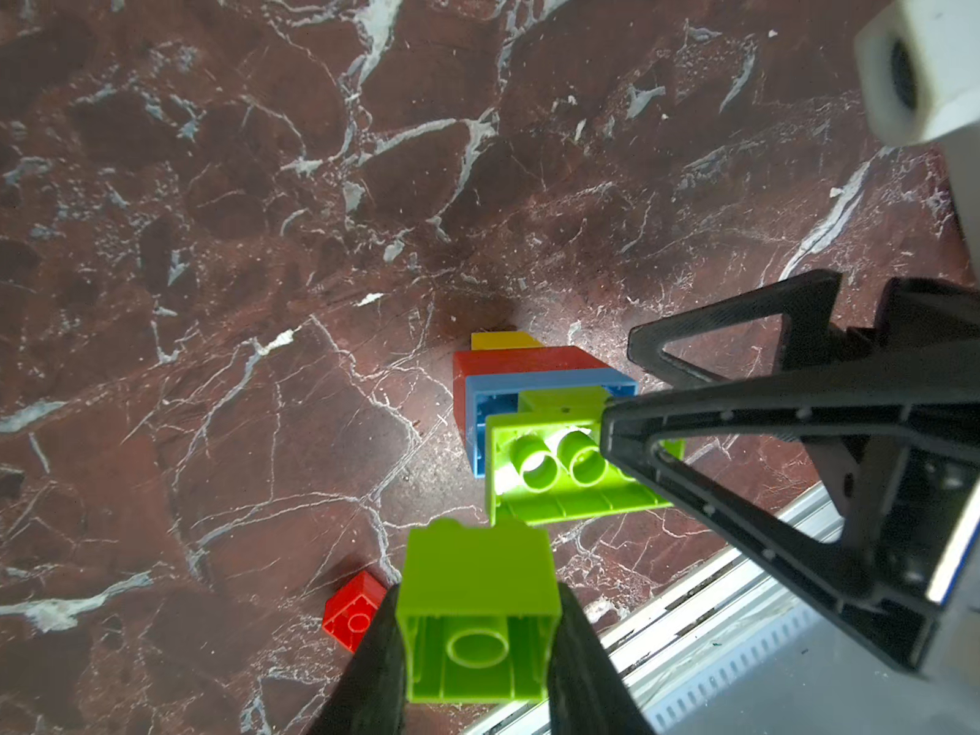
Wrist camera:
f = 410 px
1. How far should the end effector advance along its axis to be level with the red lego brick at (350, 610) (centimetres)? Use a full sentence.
Along where the gripper points, the separation between its tips and the red lego brick at (350, 610) is 10.0 centimetres.
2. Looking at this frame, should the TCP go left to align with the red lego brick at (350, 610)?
yes
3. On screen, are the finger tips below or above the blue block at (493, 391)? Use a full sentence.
In the picture, the finger tips are below the blue block at (493, 391).
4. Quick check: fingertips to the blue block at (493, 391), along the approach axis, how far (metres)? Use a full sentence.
To be level with the blue block at (493, 391), the gripper must still advance 0.066 metres.
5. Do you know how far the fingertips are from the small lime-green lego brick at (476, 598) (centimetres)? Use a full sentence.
From the end effector fingertips to the small lime-green lego brick at (476, 598) it is 1.8 centimetres.
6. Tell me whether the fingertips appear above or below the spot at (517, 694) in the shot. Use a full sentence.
The fingertips appear above the spot at (517, 694) in the shot.
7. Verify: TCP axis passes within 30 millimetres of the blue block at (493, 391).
yes
